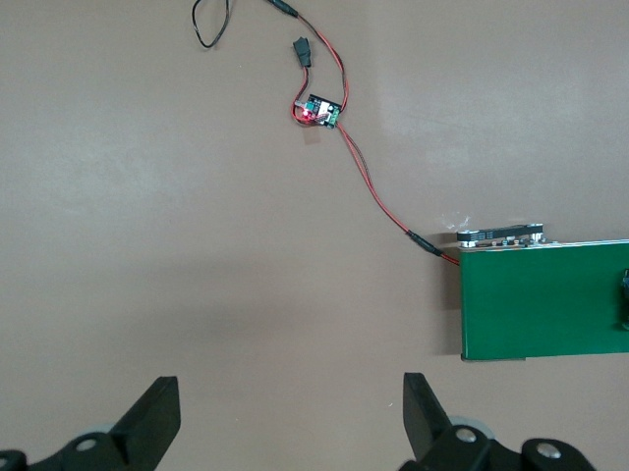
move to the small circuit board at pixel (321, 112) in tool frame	right: 1.6 cm, up: 20.9 cm, forward: 39.4 cm
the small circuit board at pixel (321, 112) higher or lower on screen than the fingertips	higher
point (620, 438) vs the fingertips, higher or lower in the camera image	lower
